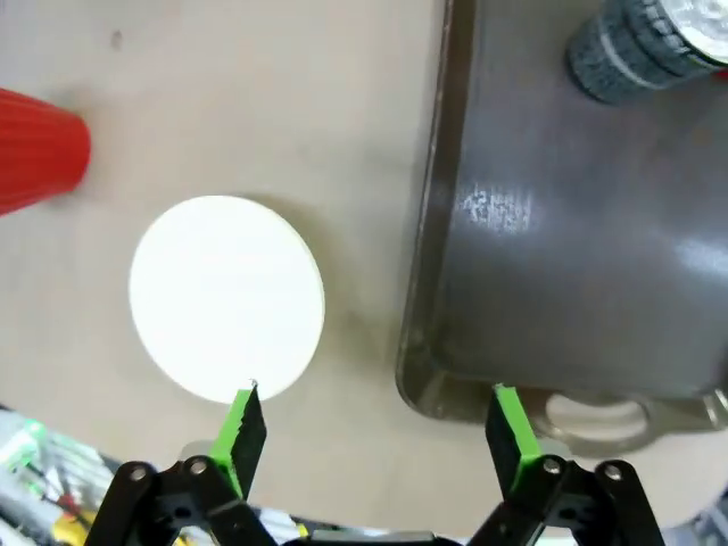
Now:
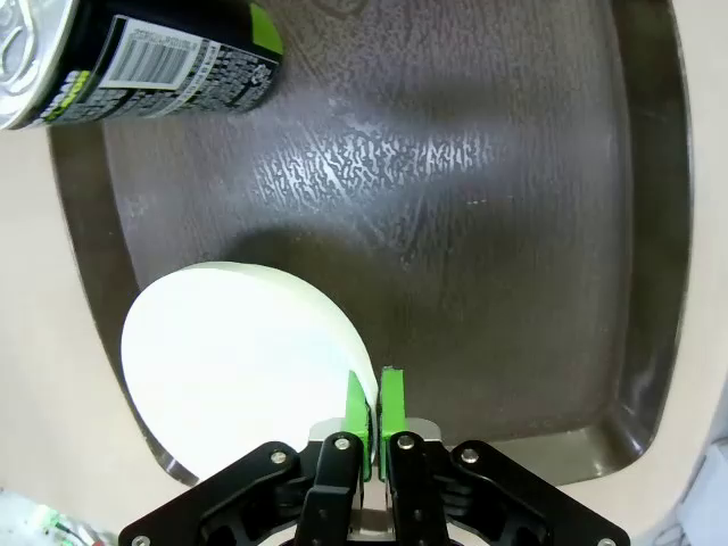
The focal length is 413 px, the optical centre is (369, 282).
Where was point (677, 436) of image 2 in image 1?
out of view
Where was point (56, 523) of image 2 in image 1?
[27, 461]
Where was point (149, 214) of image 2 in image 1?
[498, 137]
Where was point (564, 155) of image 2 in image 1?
out of view
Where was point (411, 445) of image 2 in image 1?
on the gripper
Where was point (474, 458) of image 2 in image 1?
on the gripper
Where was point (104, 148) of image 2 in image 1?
[470, 65]
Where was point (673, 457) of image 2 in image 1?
out of view
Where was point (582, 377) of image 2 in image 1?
[714, 353]
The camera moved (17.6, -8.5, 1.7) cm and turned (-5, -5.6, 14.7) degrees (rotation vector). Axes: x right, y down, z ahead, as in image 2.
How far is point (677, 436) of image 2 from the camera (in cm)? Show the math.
In image 1: out of view, so can't triangulate
Depth ≈ 20.0 cm
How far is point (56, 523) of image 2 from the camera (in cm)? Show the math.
In image 1: (27, 461)
Lens distortion: too large to triangulate
Depth ≈ 52.9 cm
